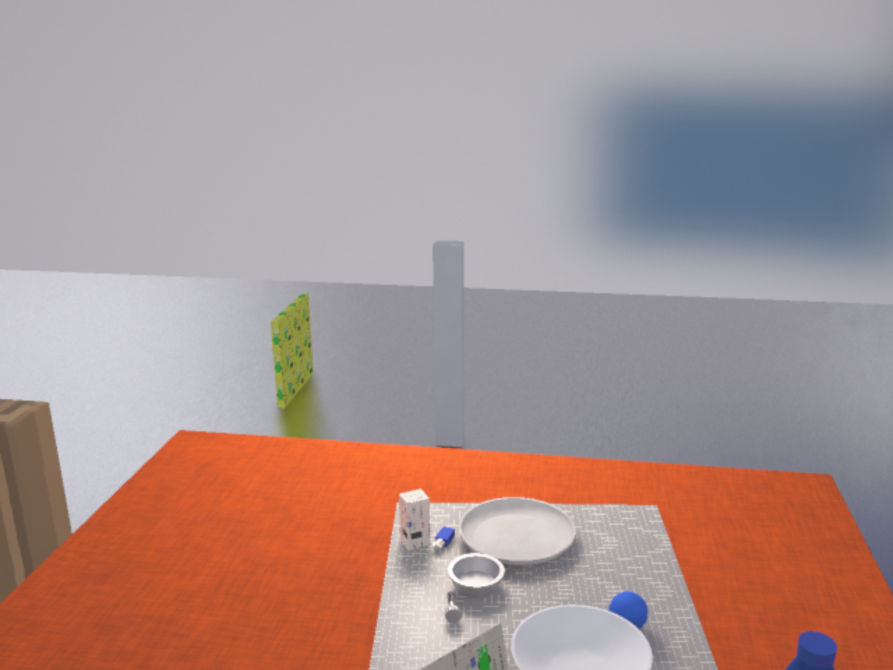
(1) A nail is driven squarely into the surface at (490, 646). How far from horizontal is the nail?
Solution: Approximately 12 deg.
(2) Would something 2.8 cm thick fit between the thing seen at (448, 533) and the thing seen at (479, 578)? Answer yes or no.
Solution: Yes.
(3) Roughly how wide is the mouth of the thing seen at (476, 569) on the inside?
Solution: Approximately 5.7 cm.
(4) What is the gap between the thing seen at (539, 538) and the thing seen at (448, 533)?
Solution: Approximately 0.8 cm.
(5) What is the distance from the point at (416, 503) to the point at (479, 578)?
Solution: Approximately 12.2 cm.
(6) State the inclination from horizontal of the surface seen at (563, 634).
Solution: Approximately 36 deg.
